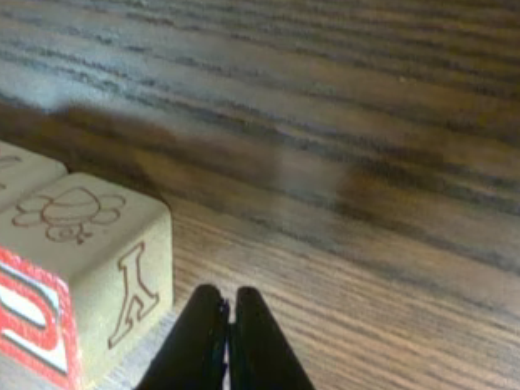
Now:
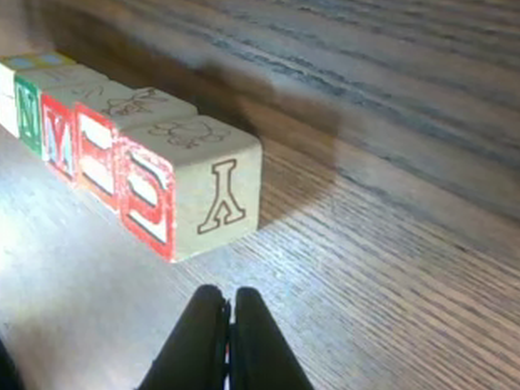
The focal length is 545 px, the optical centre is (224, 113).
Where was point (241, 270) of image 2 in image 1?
hidden
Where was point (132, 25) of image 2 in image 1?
out of view
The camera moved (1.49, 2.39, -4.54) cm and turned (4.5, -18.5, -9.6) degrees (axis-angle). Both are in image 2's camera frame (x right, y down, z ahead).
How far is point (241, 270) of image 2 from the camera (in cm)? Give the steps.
In image 1: hidden, so can't triangulate
Depth ≈ 17.6 cm
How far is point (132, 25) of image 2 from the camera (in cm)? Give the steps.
In image 1: out of view, so can't triangulate
Depth ≈ 20.4 cm
